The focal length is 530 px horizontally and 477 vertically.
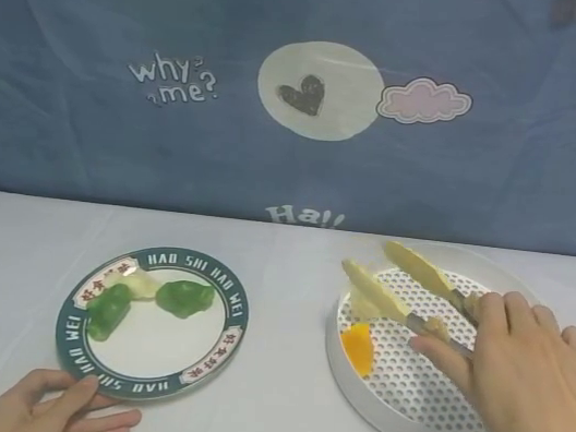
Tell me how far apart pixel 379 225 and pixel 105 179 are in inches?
13.70

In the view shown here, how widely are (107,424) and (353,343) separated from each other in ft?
0.76

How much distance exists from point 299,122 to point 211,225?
0.20 m

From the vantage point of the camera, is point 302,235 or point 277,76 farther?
point 302,235

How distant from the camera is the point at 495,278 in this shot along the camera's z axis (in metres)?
0.59

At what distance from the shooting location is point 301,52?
0.48m

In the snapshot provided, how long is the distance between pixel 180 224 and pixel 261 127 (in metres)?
0.18

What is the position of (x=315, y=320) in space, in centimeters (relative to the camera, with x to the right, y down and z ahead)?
(2.9, 12.0, 56.6)

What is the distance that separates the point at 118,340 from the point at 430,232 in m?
0.38

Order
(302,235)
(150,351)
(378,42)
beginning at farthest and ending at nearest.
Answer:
(302,235), (150,351), (378,42)

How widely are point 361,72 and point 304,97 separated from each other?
0.07 m

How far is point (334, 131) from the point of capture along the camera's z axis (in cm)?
54.9

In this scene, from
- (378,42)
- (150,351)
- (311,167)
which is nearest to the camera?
(378,42)

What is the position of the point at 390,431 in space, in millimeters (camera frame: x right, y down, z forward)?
(92, 213, 492)

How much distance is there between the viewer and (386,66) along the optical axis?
1.577 ft

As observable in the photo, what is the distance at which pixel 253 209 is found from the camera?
67.4 centimetres

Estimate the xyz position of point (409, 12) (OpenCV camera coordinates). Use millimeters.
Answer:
(107, -199, 442)

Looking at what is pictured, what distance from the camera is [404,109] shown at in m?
0.52

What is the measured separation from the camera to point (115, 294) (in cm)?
54.3

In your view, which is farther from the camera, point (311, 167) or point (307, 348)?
point (311, 167)

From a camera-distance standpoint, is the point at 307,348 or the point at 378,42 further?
the point at 307,348

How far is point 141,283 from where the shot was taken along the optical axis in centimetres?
55.7

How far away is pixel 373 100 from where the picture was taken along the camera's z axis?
51.0cm
